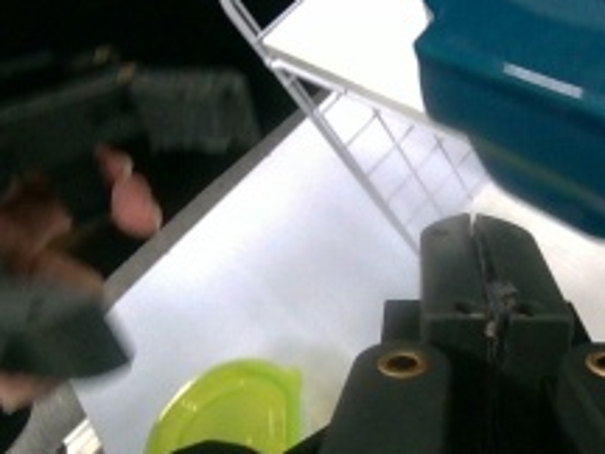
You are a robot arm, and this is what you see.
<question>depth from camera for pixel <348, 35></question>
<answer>9.7 inches.</answer>
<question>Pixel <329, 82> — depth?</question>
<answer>9.9 inches.</answer>
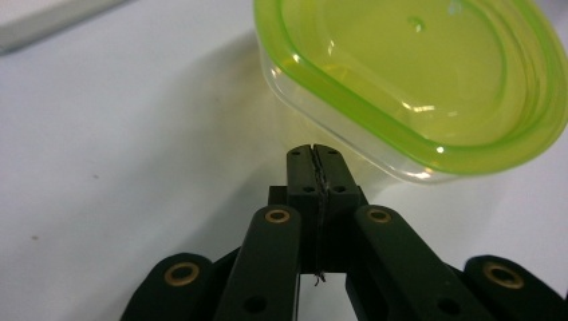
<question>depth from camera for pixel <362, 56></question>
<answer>6.5 inches.</answer>
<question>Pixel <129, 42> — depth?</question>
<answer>5.5 inches.</answer>
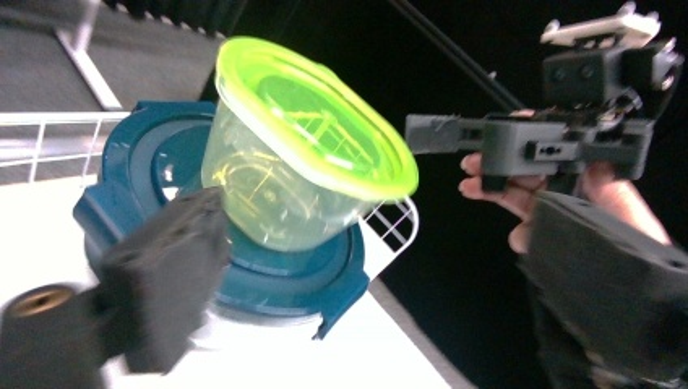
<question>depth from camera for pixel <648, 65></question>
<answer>7.5 inches.</answer>
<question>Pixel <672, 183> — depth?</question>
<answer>34.7 inches.</answer>
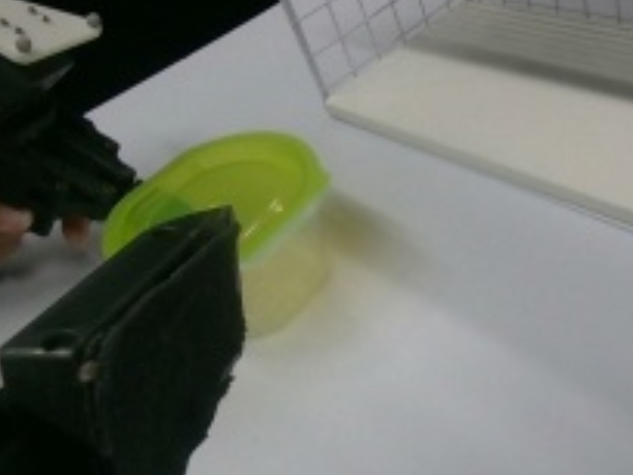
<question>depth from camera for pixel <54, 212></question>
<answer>14.9 inches.</answer>
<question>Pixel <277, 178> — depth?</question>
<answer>13.7 inches.</answer>
